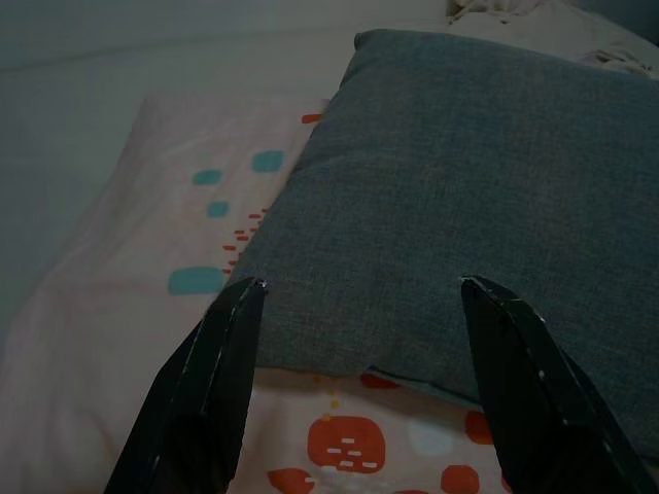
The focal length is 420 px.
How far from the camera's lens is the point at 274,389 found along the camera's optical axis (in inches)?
10.50

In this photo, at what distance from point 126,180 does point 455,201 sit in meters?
0.29

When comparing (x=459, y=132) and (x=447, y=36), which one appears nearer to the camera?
(x=459, y=132)

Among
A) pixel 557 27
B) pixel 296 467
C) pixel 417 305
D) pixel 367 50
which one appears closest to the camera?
pixel 417 305

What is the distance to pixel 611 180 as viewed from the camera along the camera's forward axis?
22.7cm

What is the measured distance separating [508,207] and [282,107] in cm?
27.2

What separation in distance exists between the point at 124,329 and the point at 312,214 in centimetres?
16.5

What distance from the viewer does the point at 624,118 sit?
24.9 centimetres

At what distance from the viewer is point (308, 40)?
88.7cm

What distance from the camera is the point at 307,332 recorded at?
20.9 cm

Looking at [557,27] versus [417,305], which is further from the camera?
[557,27]

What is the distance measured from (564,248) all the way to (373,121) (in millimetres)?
130

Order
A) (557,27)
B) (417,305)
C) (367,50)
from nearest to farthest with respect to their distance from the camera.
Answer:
(417,305) < (367,50) < (557,27)

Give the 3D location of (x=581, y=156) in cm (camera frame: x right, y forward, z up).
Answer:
(13.9, 23.4, 4.9)

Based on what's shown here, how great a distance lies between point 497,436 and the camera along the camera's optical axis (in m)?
0.09

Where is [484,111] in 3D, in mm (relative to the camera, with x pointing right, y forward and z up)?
(89, 246, 79)

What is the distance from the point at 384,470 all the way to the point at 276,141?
279mm

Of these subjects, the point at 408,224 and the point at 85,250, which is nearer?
the point at 408,224

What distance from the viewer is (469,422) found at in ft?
0.88

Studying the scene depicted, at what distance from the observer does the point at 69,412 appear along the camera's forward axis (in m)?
0.27

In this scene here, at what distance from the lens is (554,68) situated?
27.3cm

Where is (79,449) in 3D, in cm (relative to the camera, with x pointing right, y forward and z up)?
(-16.0, 26.3, -12.9)

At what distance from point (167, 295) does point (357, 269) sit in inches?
6.18
